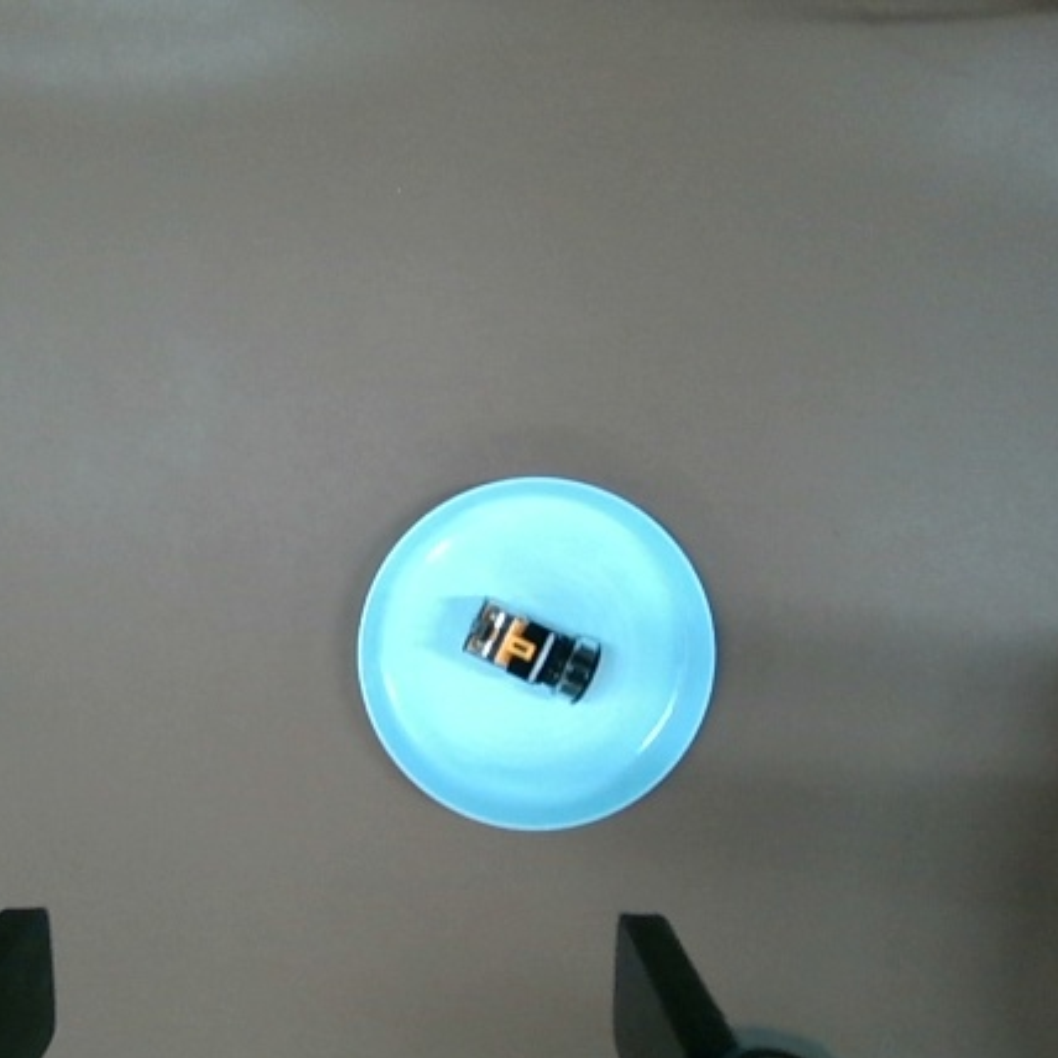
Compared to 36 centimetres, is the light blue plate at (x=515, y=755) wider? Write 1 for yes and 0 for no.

0

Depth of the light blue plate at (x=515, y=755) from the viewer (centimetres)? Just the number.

52.1

